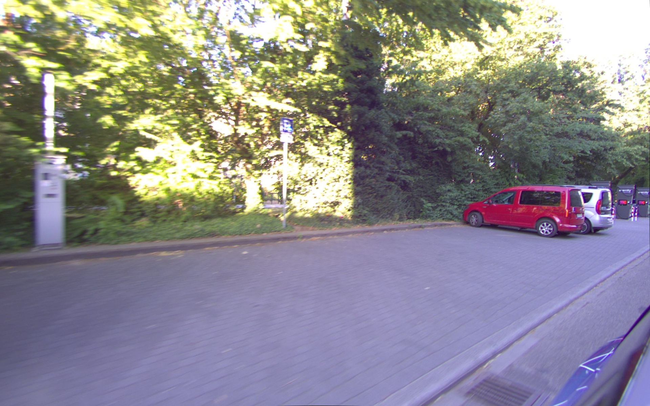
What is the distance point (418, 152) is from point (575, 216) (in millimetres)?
5987

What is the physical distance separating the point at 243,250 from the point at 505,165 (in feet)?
57.0

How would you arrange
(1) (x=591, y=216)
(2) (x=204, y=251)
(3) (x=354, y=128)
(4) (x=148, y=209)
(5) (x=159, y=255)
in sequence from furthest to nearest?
(1) (x=591, y=216), (3) (x=354, y=128), (4) (x=148, y=209), (2) (x=204, y=251), (5) (x=159, y=255)

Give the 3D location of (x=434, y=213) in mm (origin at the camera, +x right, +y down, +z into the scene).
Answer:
(5014, 604, 14861)

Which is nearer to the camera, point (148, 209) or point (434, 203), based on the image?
point (148, 209)

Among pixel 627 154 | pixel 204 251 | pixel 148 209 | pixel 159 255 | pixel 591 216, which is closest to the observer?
pixel 159 255

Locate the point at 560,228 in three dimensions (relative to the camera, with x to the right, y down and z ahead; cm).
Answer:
(839, 100, 1176)

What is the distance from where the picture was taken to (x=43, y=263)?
18.3ft

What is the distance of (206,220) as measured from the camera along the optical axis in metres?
9.09

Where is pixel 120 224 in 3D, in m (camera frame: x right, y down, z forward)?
(-4.55, 0.56, 7.65)

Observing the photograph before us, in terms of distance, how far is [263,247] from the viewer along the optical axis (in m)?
7.78

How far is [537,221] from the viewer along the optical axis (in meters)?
12.3

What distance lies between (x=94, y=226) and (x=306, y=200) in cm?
707

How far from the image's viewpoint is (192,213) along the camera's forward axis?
909 cm

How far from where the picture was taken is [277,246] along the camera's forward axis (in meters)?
7.88

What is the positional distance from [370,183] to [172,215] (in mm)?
6753

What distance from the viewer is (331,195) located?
11.1m

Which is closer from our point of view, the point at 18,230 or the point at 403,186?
the point at 18,230

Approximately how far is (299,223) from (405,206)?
519cm

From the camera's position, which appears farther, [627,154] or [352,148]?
[627,154]

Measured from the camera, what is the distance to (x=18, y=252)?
5.82 meters

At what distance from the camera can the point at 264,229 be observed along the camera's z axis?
30.3ft

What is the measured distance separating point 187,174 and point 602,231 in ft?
52.7
